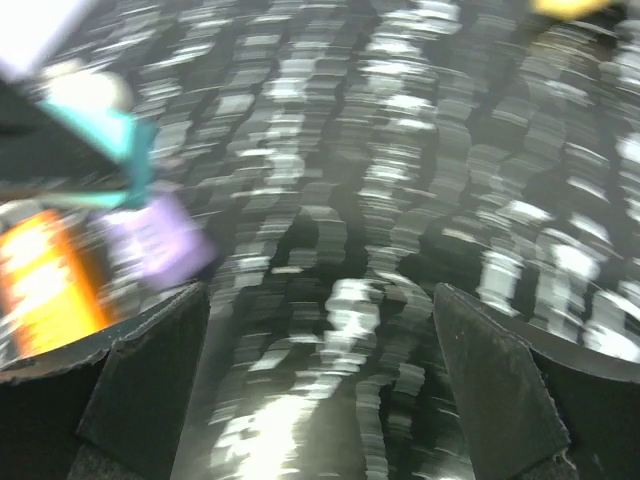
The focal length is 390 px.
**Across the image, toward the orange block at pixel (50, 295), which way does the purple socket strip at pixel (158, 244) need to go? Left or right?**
left

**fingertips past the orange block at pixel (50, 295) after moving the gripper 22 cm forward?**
Yes

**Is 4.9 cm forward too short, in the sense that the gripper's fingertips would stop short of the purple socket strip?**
Yes

